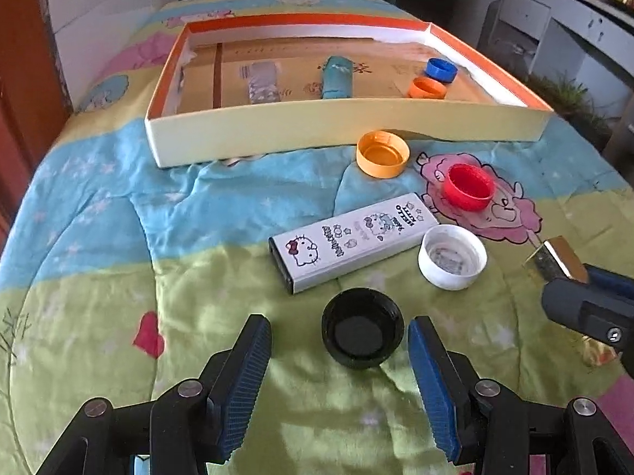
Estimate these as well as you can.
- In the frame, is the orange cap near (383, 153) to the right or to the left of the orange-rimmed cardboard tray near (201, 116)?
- Right
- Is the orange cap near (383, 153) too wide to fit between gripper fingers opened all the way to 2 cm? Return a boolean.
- True
